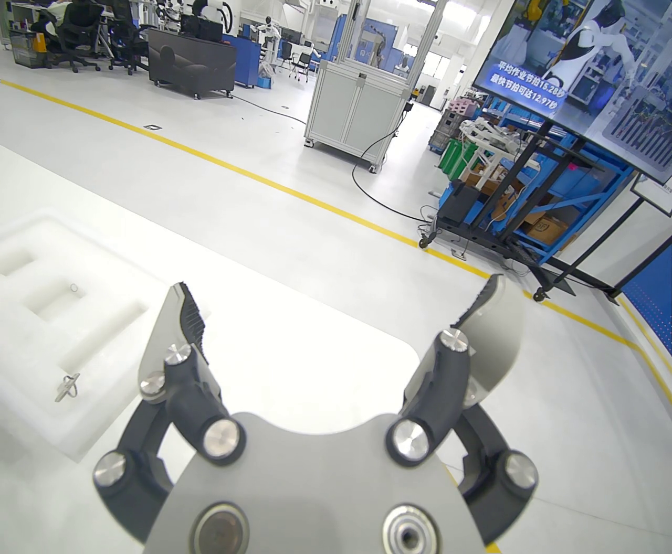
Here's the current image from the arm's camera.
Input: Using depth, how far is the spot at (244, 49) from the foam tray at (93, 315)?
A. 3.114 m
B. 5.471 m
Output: B
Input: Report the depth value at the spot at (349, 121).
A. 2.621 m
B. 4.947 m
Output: A
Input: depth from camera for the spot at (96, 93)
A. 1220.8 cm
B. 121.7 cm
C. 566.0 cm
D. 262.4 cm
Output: D
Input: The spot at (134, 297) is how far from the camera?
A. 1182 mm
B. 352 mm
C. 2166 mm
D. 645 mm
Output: B
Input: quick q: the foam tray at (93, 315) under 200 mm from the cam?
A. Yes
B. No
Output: B
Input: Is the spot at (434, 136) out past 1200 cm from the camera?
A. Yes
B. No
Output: B
